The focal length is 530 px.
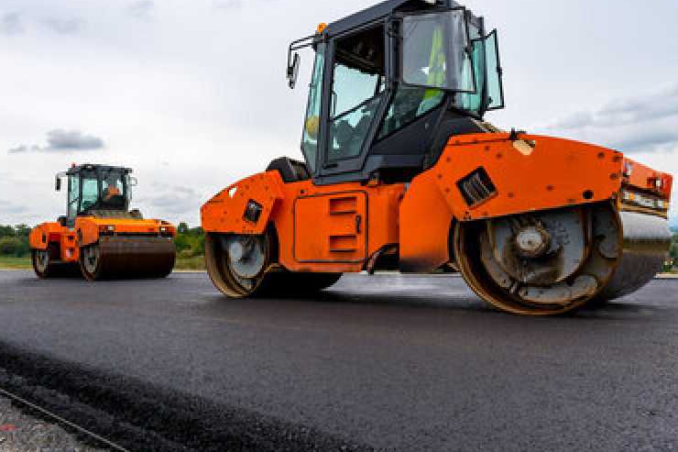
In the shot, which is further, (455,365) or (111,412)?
(455,365)

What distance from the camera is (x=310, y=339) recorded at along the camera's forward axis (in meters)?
3.60

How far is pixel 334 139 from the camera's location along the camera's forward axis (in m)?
6.24

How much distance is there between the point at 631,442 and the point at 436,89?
14.0 feet

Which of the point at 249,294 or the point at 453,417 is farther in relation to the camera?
the point at 249,294

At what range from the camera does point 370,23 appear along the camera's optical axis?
586 centimetres

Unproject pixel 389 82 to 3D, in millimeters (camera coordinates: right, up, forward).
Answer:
(482, 1427, 5573)

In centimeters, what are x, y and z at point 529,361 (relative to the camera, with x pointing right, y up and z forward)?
(99, -72, 286)

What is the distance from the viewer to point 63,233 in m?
12.6

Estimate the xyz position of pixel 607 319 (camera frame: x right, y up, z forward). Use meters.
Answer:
(2.09, -0.75, 4.38)

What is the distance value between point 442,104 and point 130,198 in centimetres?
1020

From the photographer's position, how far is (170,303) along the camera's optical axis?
6.18 meters

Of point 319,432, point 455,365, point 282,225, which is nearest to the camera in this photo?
point 319,432

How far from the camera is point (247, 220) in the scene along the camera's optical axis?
6.81 meters

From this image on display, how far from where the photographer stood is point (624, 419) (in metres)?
1.97

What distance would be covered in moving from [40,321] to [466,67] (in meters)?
4.88

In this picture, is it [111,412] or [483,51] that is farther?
[483,51]

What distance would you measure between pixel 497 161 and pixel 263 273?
11.0 ft

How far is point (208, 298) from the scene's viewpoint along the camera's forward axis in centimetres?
680

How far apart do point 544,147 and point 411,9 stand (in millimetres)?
2209

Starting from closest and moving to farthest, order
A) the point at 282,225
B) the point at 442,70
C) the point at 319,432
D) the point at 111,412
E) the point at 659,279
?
the point at 319,432 < the point at 111,412 < the point at 442,70 < the point at 282,225 < the point at 659,279

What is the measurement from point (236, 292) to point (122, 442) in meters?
5.27

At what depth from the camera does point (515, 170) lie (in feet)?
15.1
